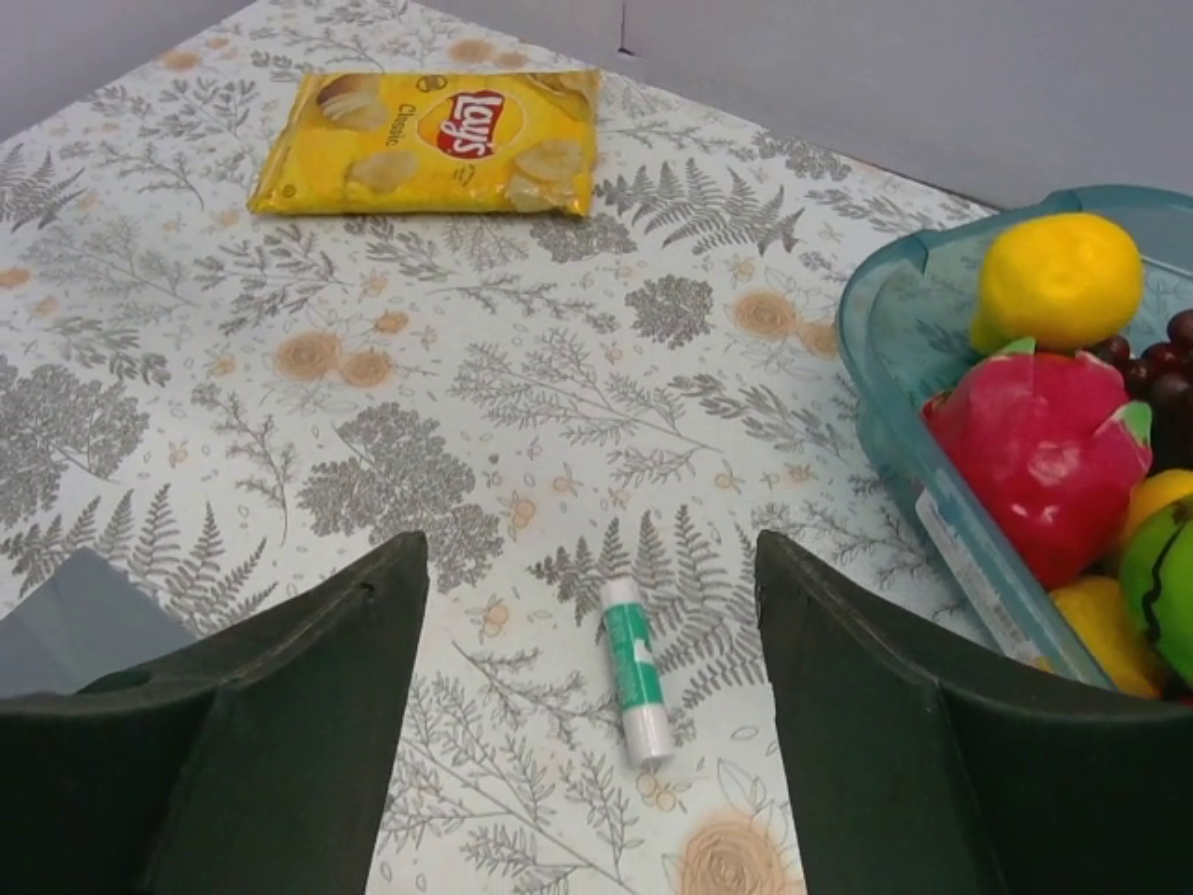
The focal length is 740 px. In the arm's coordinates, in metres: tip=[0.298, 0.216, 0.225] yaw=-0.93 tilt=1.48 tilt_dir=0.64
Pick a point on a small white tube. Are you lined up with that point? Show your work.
Small white tube: pixel (640, 688)
Going straight down, the gripper lands at: (607, 770)
Offset right in the image ≈ 0.014 m
Offset up in the image ≈ 0.029 m
Image right, in the arm's axes = (cos(yaw), sin(yaw)) = (cos(-0.93), sin(-0.93)) = (0.598, -0.802)
Image up, in the arm's axes = (-sin(yaw), cos(yaw)) = (0.802, 0.598)
Move = offset right · image right + offset up · image up = 0.014 · (0.598, -0.802) + 0.029 · (0.802, 0.598) = (0.032, 0.006) m
Target = tip + move = (0.298, 0.216) + (0.032, 0.006) = (0.330, 0.222) m
Length of the move = √(0.032² + 0.006²) = 0.033 m
Lined up (within 0.02 m)? 0.033 ≥ 0.02, so no
